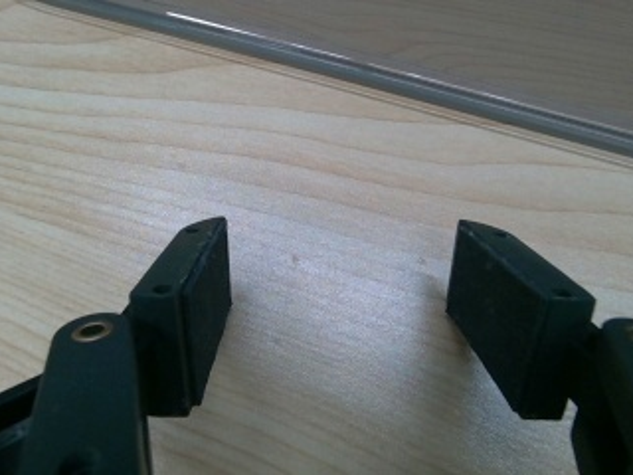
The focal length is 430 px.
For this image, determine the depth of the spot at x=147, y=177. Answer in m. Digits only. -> 0.127
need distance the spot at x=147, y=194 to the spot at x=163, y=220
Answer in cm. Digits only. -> 1.1
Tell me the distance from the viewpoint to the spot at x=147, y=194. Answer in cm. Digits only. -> 12.5
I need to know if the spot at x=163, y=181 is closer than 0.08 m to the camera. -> no
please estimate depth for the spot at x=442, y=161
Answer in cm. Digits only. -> 13.4
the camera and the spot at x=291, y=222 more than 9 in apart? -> no
